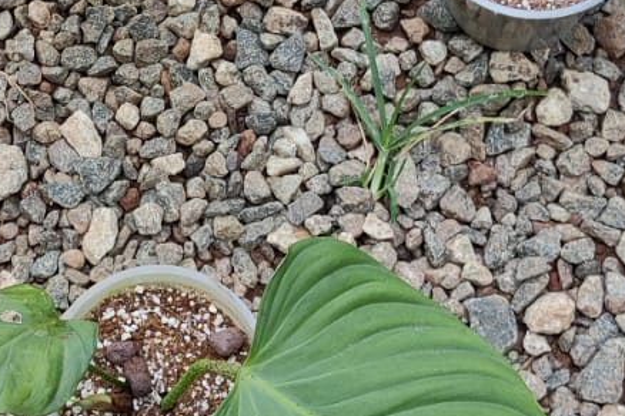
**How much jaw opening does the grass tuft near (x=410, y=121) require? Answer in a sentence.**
To fit around the grass tuft near (x=410, y=121), the fingers should spread 118 millimetres.

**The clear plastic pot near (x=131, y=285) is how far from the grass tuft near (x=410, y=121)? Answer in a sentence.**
The real-world distance between the grass tuft near (x=410, y=121) and the clear plastic pot near (x=131, y=285) is approximately 183 millimetres.

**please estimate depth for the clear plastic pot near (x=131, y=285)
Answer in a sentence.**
The estimated depth of the clear plastic pot near (x=131, y=285) from the camera is 1094 millimetres.

